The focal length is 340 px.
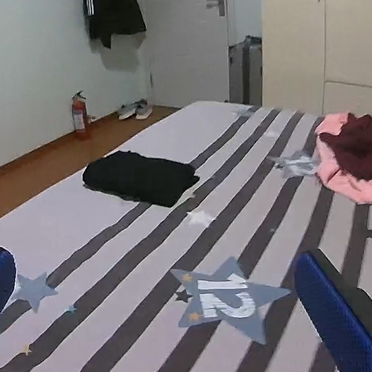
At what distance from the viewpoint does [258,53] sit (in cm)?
209.3

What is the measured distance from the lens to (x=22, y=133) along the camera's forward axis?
2201 millimetres

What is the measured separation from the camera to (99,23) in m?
2.410

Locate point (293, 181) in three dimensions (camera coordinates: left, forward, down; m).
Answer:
(-0.303, 0.924, -0.007)

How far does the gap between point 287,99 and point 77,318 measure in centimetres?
187.5

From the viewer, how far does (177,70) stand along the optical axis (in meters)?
2.999

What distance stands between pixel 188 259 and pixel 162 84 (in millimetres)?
2735

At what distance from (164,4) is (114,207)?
2549 mm

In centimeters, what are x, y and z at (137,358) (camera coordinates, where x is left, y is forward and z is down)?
(6.7, 46.8, 26.7)

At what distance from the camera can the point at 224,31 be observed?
2610mm

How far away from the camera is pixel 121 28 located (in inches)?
103.10

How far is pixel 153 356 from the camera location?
1.549 ft

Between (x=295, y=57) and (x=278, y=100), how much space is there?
12.02 inches

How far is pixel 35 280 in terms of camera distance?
606 millimetres

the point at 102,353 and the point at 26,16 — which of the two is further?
the point at 26,16

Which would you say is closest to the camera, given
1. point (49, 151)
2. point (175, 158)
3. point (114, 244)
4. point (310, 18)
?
point (114, 244)

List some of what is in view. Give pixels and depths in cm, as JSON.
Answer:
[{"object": "folded black garment", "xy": [140, 178], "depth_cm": 92.5}, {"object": "striped bed", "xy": [153, 347], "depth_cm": 48.9}]

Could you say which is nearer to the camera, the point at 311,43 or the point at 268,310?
the point at 268,310
